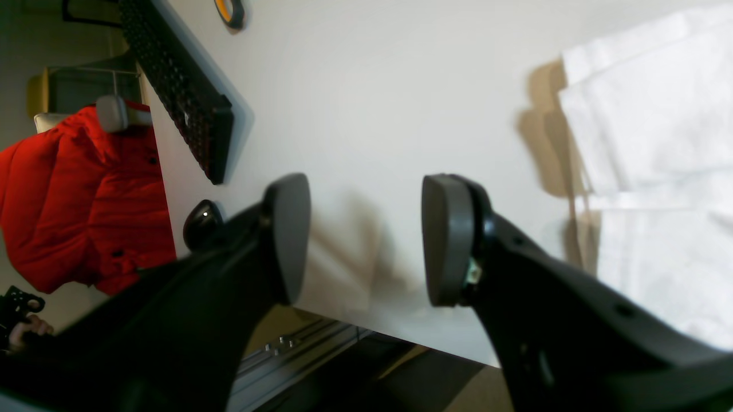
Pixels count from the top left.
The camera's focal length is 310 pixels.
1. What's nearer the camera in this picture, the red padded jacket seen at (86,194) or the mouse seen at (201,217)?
mouse
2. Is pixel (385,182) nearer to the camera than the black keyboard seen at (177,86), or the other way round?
pixel (385,182)
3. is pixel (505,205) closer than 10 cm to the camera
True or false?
false
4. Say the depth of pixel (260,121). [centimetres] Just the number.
36.9
